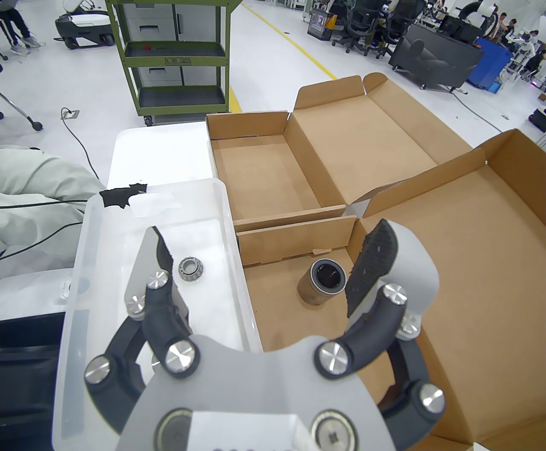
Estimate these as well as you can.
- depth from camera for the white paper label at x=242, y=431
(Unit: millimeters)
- Roughly 43 millimeters
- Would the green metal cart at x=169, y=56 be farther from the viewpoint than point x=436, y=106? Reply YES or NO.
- NO
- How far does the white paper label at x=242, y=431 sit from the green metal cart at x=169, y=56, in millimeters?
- Roughly 1644 millimeters
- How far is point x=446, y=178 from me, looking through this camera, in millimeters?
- Roughly 289 millimeters
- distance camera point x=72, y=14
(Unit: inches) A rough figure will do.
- Roughly 82 inches
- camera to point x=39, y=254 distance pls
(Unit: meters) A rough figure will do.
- Roughly 0.53 meters
